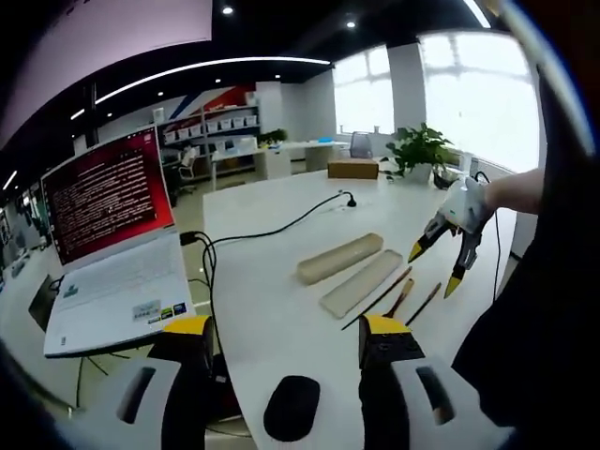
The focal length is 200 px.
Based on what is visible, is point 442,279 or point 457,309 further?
point 442,279

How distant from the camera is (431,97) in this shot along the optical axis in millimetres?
1776

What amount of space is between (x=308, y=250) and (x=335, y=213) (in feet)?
0.705

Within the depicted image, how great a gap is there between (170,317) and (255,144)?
3.342 meters

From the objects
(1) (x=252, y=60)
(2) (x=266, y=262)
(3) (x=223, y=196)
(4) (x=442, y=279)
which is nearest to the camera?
(4) (x=442, y=279)

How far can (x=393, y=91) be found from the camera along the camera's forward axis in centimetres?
226.6

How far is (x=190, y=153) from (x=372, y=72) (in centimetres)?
420.1

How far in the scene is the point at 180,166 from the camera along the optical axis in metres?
3.940

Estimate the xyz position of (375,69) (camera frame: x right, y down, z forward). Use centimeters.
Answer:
(134.8, -267.6, 238.0)

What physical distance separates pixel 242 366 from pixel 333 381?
136mm

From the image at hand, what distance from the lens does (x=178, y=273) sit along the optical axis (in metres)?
0.272

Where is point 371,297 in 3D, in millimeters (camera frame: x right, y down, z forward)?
(140, 128, 335)

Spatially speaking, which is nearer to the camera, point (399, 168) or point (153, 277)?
point (153, 277)

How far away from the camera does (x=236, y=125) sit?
438.5cm

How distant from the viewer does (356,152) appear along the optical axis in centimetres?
270.2

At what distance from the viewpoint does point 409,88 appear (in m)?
1.995

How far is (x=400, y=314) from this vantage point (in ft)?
0.945
